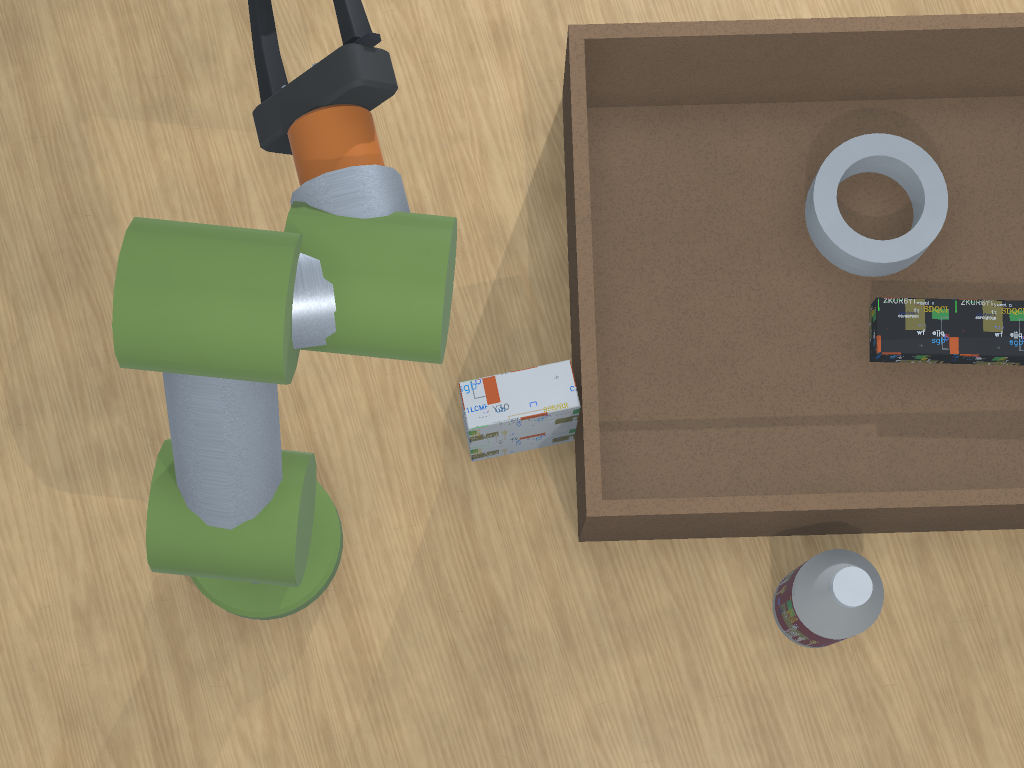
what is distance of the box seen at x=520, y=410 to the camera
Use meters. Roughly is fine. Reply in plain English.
I'd estimate 1.5 meters.
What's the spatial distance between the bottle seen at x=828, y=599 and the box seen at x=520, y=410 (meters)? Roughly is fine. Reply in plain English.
roughly 0.3 meters
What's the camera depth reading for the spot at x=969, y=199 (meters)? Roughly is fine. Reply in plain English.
The depth is 1.7 meters.
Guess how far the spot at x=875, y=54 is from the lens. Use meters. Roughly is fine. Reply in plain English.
Around 1.6 meters.
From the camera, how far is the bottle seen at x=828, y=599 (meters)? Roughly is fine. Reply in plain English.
Roughly 1.5 meters.
